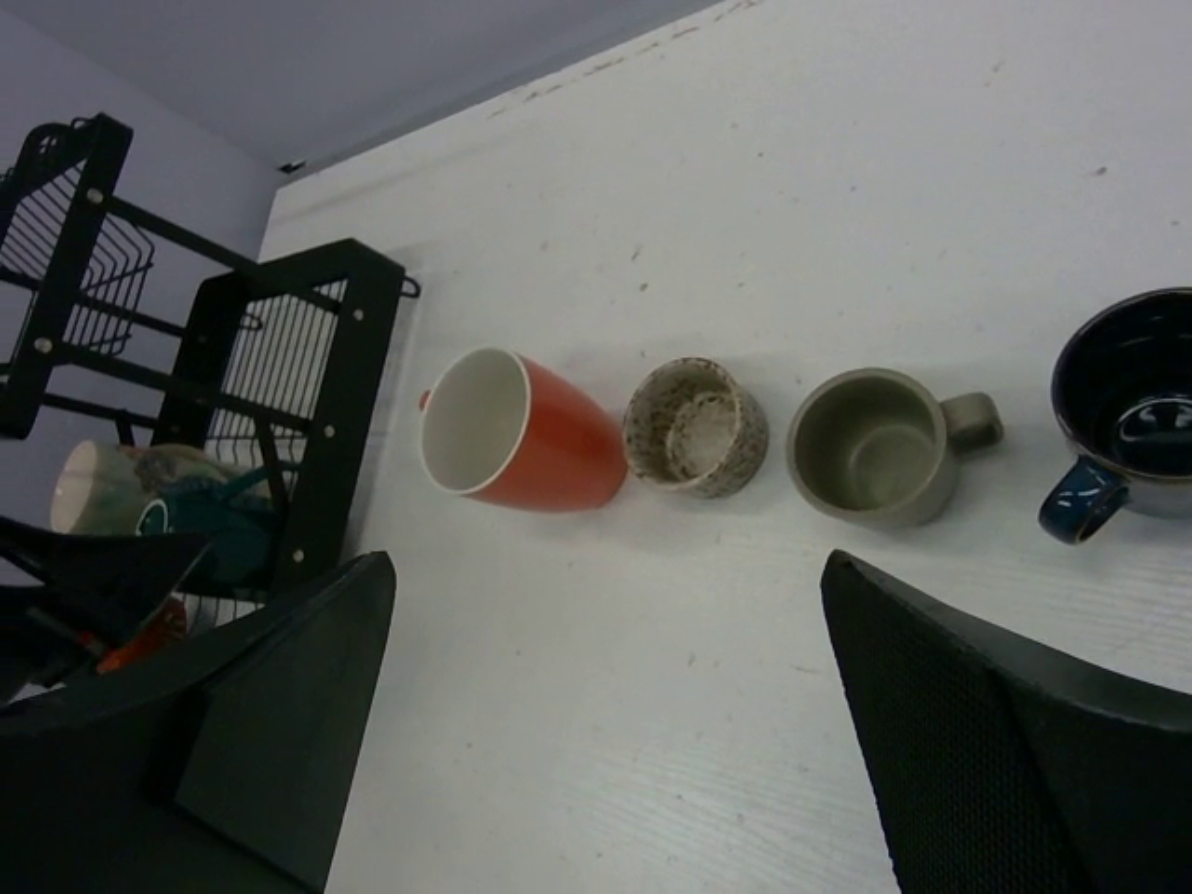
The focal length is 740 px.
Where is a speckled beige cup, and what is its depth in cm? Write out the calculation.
Pixel: (697, 429)
Edge pixels: (631, 398), (760, 462)
Span in the image = sqrt((760 - 631)^2 + (462 - 398)^2) = 144 px
True span: about 7.7 cm
Distance = focal length * true span / span in the image = 740 * 7.7 / 144 = 39.6 cm
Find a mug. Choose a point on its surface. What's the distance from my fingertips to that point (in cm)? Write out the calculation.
Where the fingertips would meet: pixel (603, 546), depth: about 14.9 cm
Mug: pixel (876, 446), depth: about 34.5 cm
Ahead = object depth - fingertip depth = 34.5 - 14.9 = 19.6 cm
Right of the fingertips: about 12.7 cm
Down from the fingertips: about -2.4 cm
Total distance = sqrt(ahead^2 + right^2 + down^2) = sqrt(19.6^2 + 12.7^2 + (-2.4)^2) = 23.5 cm
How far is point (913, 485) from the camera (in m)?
0.33
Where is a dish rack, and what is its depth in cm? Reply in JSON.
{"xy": [270, 382], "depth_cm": 71.6}
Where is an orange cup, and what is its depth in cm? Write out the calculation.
Pixel: (481, 419)
Edge pixels: (509, 505), (539, 368)
Span in the image = sqrt((539 - 509)^2 + (505 - 368)^2) = 140 px
True span: about 7.2 cm
Distance = focal length * true span / span in the image = 740 * 7.2 / 140 = 38.1 cm
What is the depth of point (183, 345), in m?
0.73
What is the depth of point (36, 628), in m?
0.39
